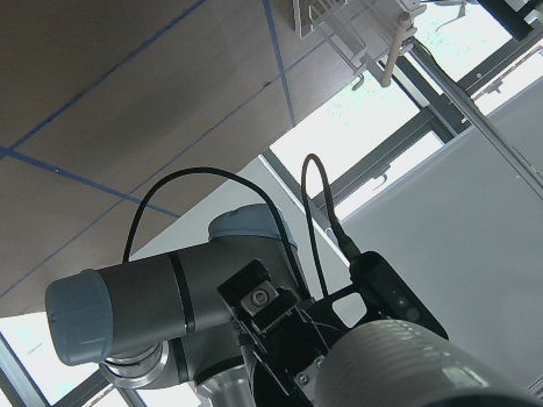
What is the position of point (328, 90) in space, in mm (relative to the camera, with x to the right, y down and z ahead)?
(148, -294, 1402)

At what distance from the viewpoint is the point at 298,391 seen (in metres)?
0.287

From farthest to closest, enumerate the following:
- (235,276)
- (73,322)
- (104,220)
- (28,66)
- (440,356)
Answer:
(104,220)
(28,66)
(73,322)
(235,276)
(440,356)

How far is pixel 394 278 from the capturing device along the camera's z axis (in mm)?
389

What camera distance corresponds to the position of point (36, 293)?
1208 millimetres

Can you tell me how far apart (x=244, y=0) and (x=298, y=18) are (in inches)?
6.48

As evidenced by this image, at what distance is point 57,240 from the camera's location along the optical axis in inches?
40.48

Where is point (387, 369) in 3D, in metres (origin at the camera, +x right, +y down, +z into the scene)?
(0.034, 0.048, 0.156)

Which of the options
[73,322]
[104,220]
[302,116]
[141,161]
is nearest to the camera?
[73,322]

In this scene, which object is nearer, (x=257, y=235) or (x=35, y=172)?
(x=257, y=235)

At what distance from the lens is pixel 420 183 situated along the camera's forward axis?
2544 millimetres

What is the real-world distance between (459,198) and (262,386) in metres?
2.364

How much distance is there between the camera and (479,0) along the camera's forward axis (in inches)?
47.33

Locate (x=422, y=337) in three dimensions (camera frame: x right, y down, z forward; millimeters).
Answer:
(50, 44, 177)

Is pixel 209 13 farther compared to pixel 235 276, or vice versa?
pixel 209 13

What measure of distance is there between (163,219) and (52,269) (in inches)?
12.38

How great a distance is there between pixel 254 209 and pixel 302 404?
26.0cm

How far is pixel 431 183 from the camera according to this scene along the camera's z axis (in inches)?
100.01

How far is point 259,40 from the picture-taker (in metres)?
0.884

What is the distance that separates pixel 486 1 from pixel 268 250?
3.160 ft

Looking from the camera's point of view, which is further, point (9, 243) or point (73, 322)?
point (9, 243)

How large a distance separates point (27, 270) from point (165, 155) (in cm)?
34.9

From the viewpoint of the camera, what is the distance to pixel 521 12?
3.888ft
